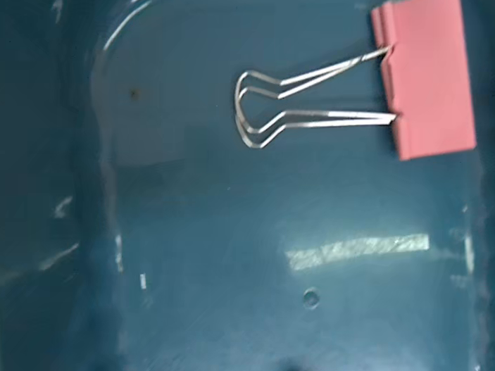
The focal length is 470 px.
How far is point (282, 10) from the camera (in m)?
0.155
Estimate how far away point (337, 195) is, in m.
0.166
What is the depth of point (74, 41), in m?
0.132
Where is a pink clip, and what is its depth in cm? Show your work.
Position in the image: (426, 74)
Opposite edges: (383, 79), (468, 65)
Span in pixels = √((468 - 383)² + (79 - 65)²) = 86 px
Actual span ≈ 2.7 cm
Depth = focal length × actual span / span in pixels = 470 × 2.7 / 86 = 14.8 cm
